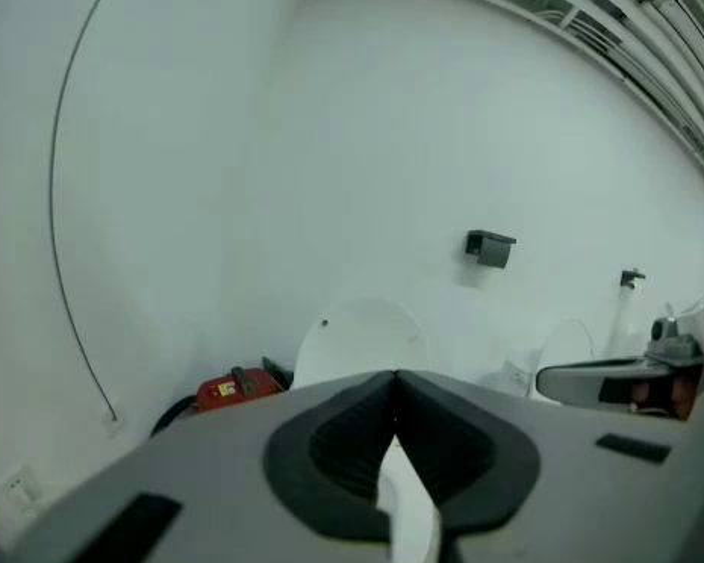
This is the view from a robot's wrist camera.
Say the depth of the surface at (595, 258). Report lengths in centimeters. 80.4 centimeters
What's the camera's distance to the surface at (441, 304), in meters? 0.914 meters
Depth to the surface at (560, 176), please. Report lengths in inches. 29.9 inches
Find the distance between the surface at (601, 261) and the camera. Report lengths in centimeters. 80.2 centimeters
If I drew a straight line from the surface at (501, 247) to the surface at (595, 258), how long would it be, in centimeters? 71.1 centimeters
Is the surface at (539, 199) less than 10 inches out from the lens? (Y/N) N
